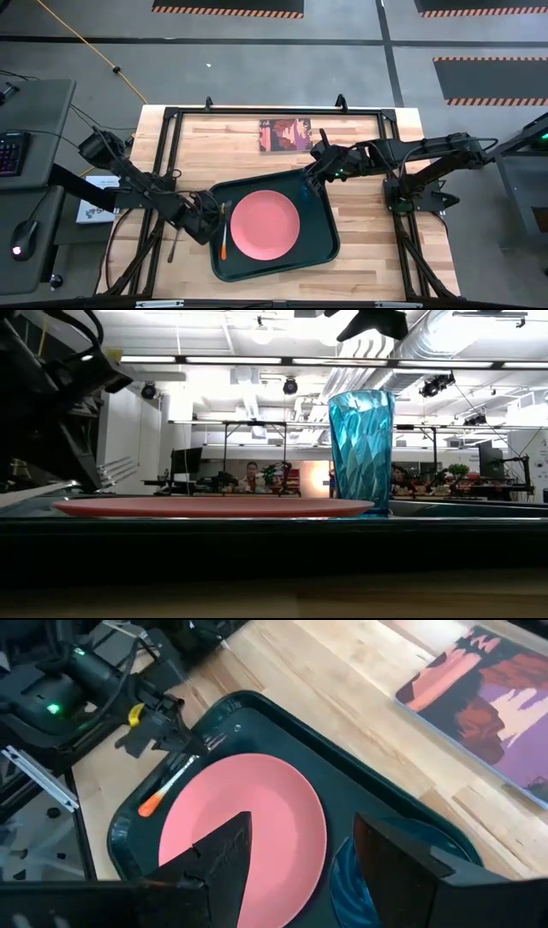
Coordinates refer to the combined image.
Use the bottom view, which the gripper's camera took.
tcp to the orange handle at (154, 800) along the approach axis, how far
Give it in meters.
0.316
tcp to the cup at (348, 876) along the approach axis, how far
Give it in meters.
0.170
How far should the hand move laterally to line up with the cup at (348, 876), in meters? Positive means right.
+0.071
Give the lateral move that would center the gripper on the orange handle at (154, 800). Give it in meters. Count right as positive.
-0.217
